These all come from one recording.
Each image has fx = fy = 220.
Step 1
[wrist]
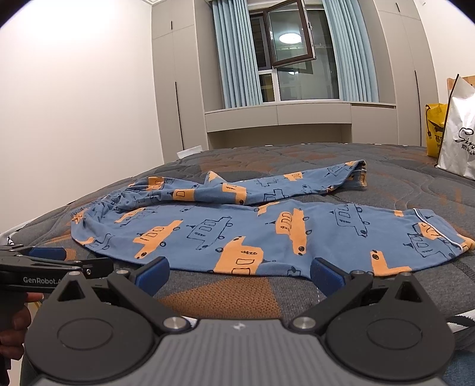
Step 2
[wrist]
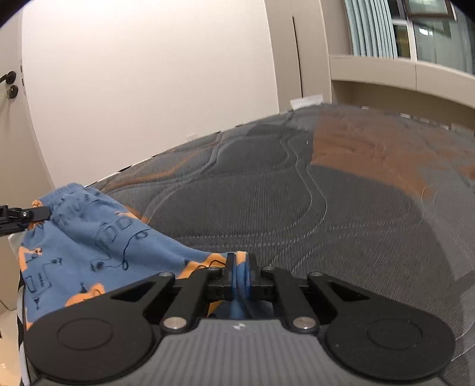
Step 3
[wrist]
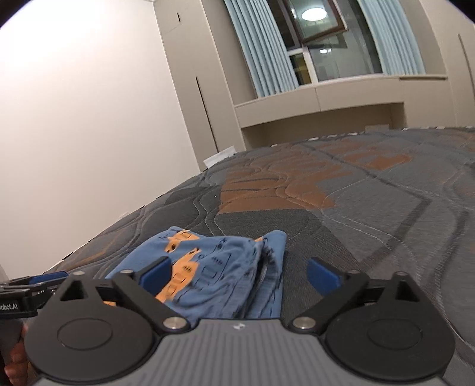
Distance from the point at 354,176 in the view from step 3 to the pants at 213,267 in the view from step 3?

approximately 40.6 cm

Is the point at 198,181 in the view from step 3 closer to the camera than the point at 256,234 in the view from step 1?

no

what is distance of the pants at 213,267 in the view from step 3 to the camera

approximately 22.4 cm

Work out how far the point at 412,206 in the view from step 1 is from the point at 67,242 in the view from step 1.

approximately 57.5 cm

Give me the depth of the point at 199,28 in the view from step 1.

approximately 167.3 cm

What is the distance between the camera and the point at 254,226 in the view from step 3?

approximately 37.9 cm

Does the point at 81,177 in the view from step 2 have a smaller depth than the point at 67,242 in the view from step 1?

no

